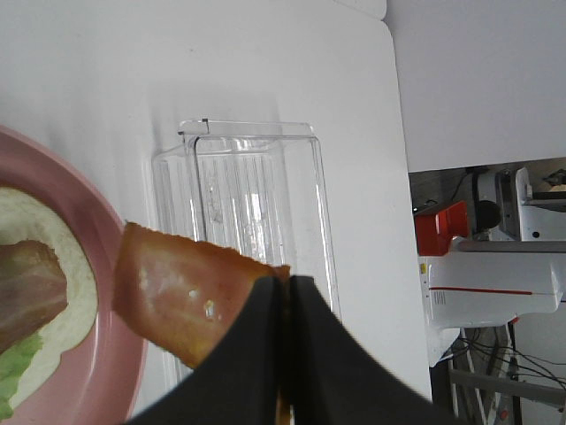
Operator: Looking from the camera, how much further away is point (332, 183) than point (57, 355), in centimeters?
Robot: Depth difference is 24.5cm.
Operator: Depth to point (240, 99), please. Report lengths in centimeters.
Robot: Maybe 36.4cm.
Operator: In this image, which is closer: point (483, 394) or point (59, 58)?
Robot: Point (59, 58) is closer to the camera.
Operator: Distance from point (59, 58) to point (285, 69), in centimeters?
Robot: Around 21.1cm.
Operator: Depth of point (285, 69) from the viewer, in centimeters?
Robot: Maybe 41.3cm.
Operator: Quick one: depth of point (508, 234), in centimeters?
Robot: That's 307.1cm.
